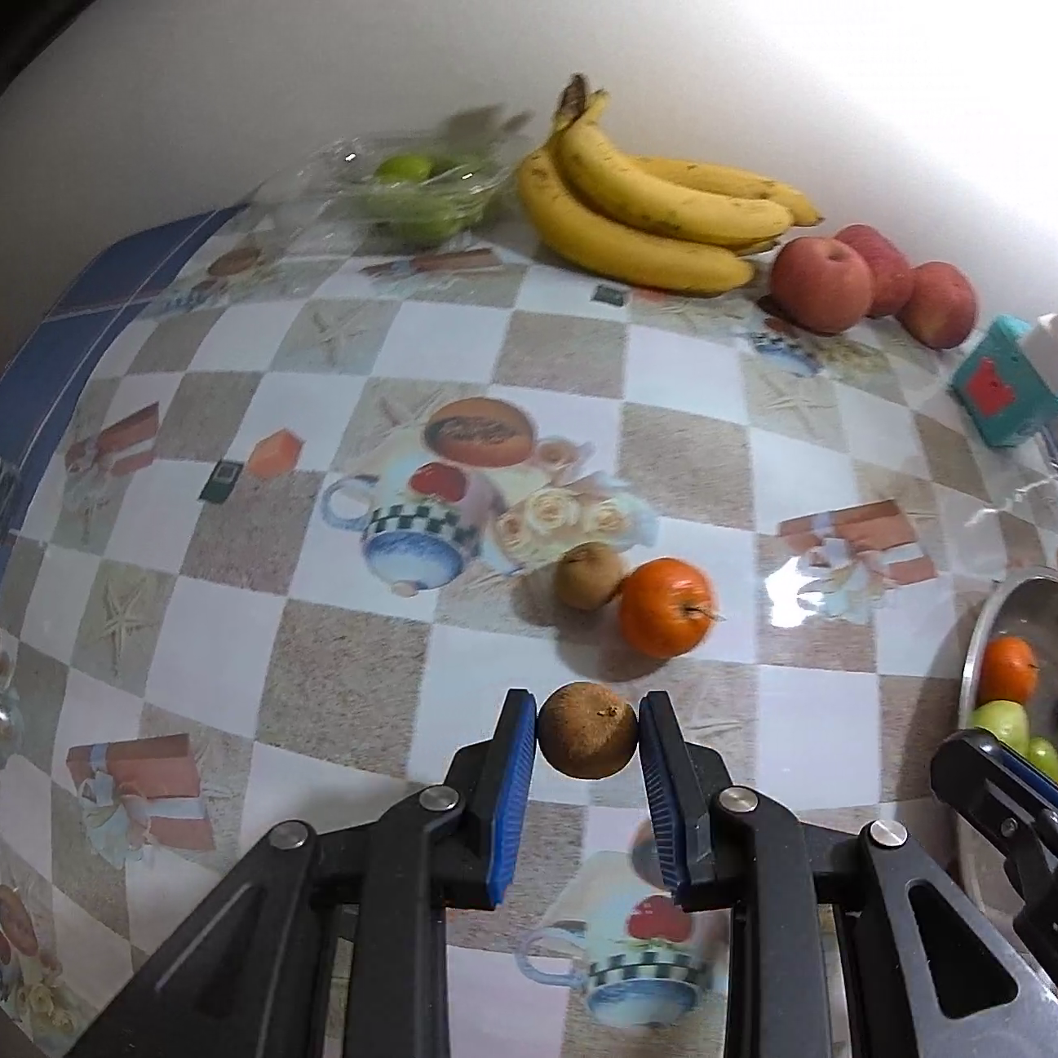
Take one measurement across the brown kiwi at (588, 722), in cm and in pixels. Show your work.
Real size ~ 2.4 cm
Edge pixels: (582, 779), (593, 683)
Size in pixels = sqrt((593 - 582)**2 + (779 - 683)**2) = 97 px
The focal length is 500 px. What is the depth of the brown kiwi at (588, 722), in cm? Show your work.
Distance from the camera = focal length * real size / size in pixels = 500 * 2.4 / 97 = 12.4 cm
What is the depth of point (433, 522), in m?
0.207
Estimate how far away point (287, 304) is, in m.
0.248
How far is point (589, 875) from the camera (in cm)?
16.0
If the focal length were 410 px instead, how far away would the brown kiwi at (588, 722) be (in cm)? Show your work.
Distance from the camera = focal length * real size / size in pixels = 410 * 2.4 / 97 = 10.1 cm
